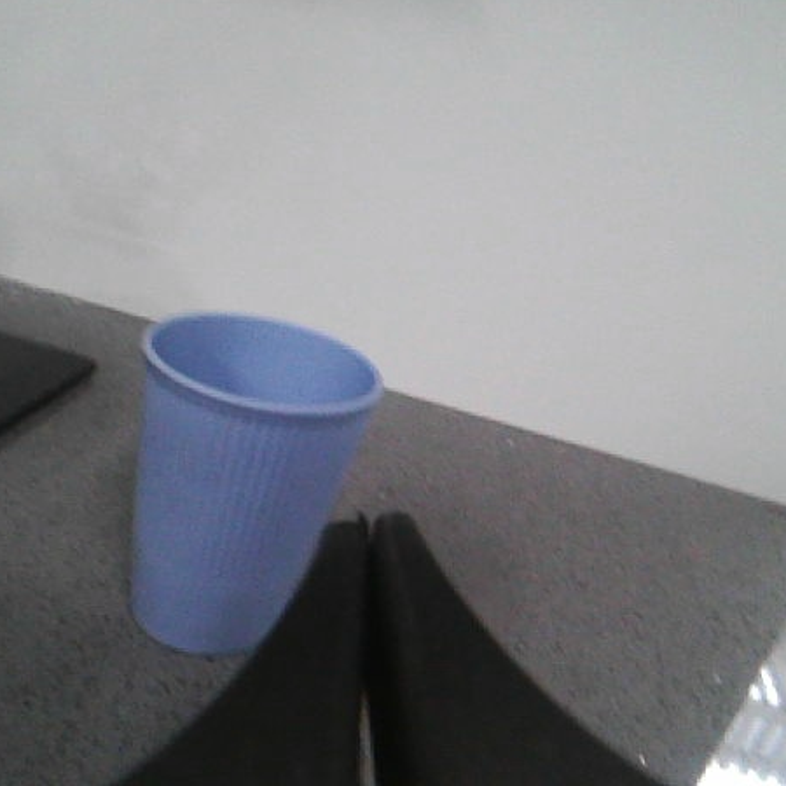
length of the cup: 119 mm
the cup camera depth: 247 mm
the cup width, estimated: 65 mm
